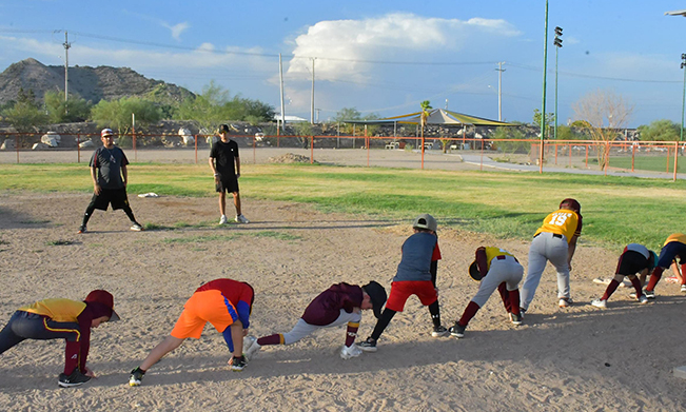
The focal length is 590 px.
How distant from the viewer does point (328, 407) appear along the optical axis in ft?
11.9

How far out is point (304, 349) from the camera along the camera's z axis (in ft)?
15.3

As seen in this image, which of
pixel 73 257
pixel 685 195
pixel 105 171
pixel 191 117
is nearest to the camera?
pixel 73 257

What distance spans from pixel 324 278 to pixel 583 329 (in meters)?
2.92

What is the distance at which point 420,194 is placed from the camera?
16.6 metres

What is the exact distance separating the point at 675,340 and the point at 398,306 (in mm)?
2397

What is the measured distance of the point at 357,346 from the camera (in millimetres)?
4633

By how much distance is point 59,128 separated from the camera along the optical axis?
5650 cm

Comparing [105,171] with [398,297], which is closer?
[398,297]

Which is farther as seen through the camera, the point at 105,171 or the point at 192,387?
the point at 105,171

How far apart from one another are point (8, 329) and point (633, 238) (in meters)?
8.90

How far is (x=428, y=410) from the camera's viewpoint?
3602mm

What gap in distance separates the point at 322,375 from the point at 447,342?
123 cm

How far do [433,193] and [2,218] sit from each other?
1082 centimetres

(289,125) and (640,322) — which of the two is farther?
(289,125)

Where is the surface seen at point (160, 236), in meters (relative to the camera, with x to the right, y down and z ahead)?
(-2.98, 0.50, 9.58)

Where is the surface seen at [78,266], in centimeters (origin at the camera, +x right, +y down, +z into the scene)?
(-336, 76, 744)

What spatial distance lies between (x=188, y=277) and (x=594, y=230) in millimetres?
7113

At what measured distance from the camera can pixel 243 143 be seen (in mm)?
58731

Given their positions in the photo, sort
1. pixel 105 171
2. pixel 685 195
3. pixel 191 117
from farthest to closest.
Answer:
pixel 191 117 > pixel 685 195 > pixel 105 171

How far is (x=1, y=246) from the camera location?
340 inches

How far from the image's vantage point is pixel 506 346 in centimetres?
479

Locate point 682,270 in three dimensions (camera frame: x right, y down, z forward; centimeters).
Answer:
(378, 72, 657)
